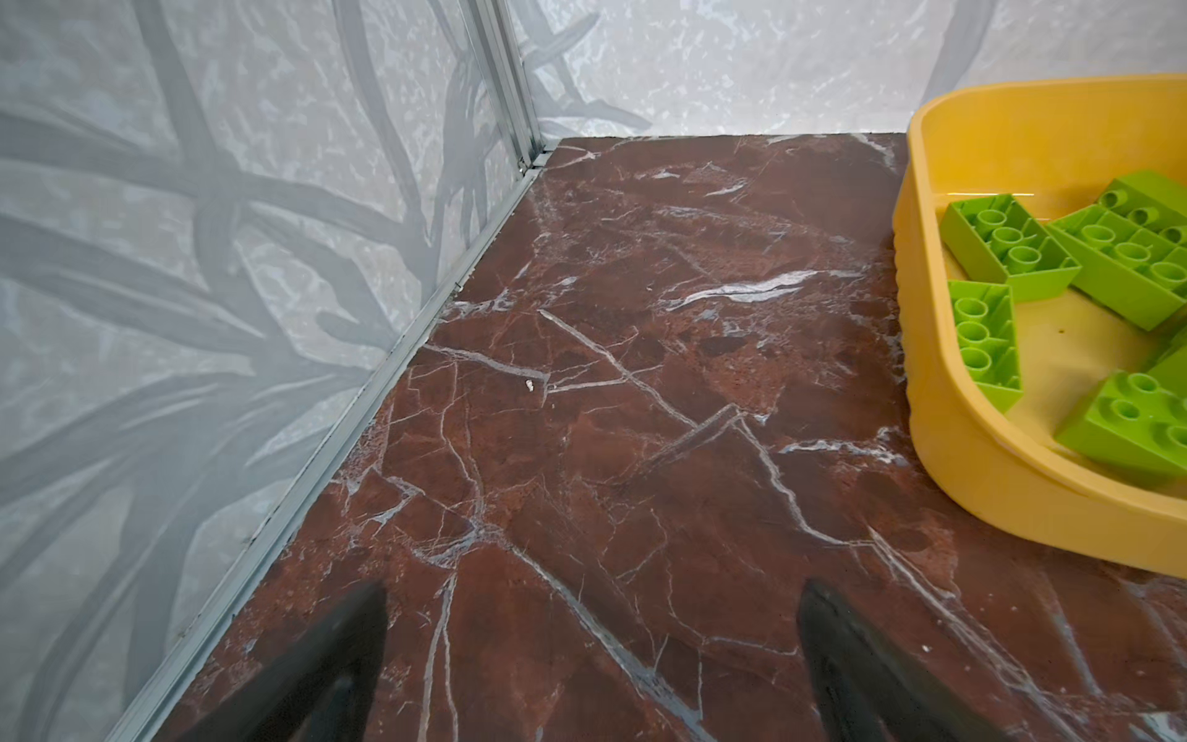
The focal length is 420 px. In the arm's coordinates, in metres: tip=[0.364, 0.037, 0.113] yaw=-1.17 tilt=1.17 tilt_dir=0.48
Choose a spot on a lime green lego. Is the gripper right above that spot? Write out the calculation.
Lime green lego: pixel (1003, 248)
Going straight down, the gripper lands at: (635, 669)
Gap right in the picture ≈ 0.221 m
Gap up in the picture ≈ 0.170 m
Picture right, in the arm's axes = (cos(yaw), sin(yaw)) = (cos(-1.17), sin(-1.17)) = (0.390, -0.921)
Picture up, in the arm's axes = (-sin(yaw), cos(yaw)) = (0.921, 0.390)
Move = gap right × picture right + gap up × picture up = 0.221 × (0.390, -0.921) + 0.170 × (0.921, 0.390) = (0.243, -0.137) m
Target = tip + move = (0.364, 0.037) + (0.243, -0.137) = (0.607, -0.100) m
Length of the move = √(0.243² + (-0.137)²) = 0.279 m
Lined up (within 0.02 m)? 0.279 ≥ 0.02, so no
